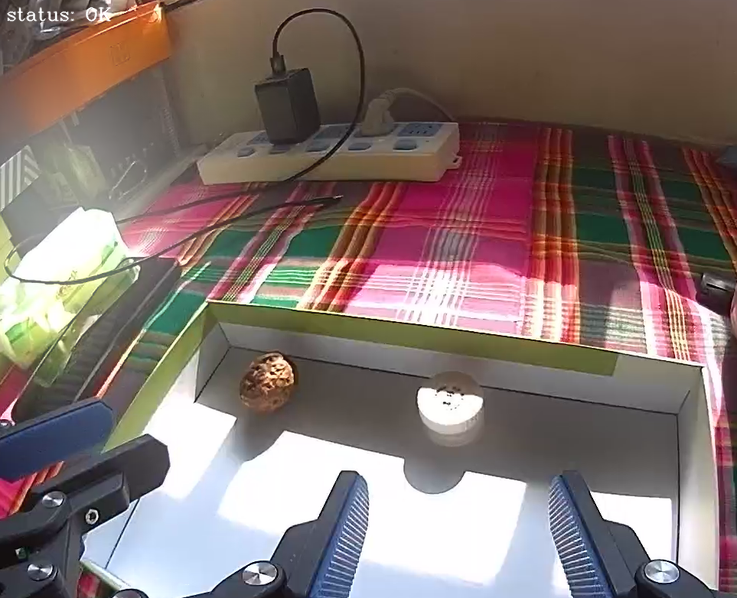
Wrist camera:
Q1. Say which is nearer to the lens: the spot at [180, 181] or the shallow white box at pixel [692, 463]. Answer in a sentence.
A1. In the depth comparison of the spot at [180, 181] and the shallow white box at pixel [692, 463], the closer one is the shallow white box at pixel [692, 463].

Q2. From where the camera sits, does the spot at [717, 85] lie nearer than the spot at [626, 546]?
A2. no

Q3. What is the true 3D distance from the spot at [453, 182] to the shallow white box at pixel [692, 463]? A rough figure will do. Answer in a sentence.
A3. The vector from the spot at [453, 182] to the shallow white box at pixel [692, 463] has a length of 28 cm.

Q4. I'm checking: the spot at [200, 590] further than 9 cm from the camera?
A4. yes

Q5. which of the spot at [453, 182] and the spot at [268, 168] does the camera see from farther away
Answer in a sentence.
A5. Out of the spot at [453, 182] and the spot at [268, 168], the one further from the camera is the spot at [268, 168].

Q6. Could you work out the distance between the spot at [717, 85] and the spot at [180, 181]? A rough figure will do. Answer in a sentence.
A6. The 3D distance between the spot at [717, 85] and the spot at [180, 181] comes to 57 cm.

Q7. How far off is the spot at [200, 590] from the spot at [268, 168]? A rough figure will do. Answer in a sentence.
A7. As the crow flies, the spot at [268, 168] to the spot at [200, 590] is 36 cm.

